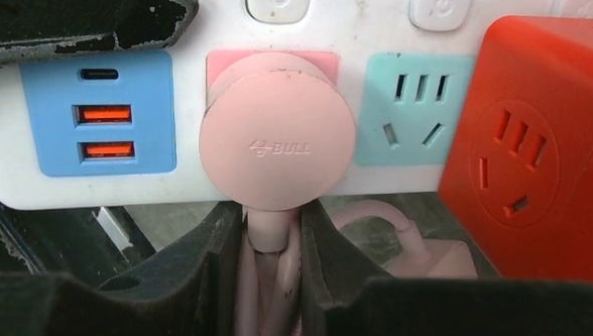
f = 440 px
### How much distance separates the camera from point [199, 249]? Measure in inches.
3.7 inches, roughly.

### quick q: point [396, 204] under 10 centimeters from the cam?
No.

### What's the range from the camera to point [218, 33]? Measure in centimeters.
10.3 centimeters, roughly.

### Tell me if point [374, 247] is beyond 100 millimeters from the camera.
Yes.

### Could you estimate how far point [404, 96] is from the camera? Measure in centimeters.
Its depth is about 12.1 centimeters.

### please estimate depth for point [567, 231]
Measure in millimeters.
Estimated at 95 millimeters.

